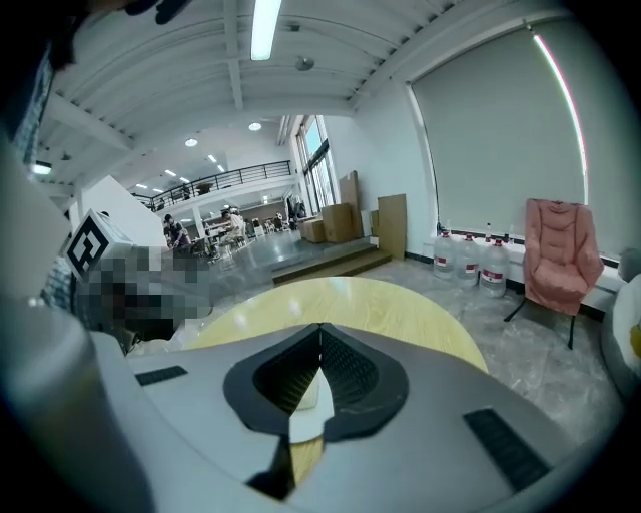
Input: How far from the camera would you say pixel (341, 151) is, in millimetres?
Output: 2851 millimetres
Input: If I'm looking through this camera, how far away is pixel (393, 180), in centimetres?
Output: 195.3 centimetres
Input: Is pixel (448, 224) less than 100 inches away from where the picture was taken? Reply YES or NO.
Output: YES
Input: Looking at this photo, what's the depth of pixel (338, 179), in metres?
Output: 3.292 metres
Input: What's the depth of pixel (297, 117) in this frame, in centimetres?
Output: 417.6 centimetres
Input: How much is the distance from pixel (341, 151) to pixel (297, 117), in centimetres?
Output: 308.9 centimetres
